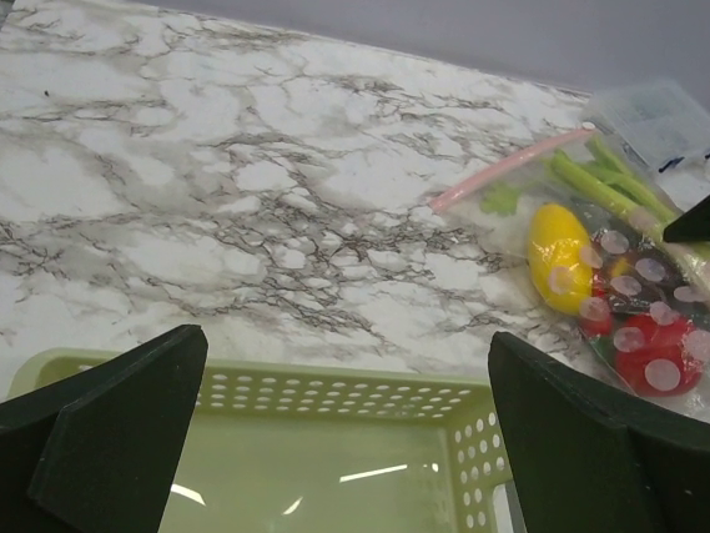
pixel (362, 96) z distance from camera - 595 millimetres
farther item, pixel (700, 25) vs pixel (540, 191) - pixel (700, 25)
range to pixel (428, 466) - 367 millimetres
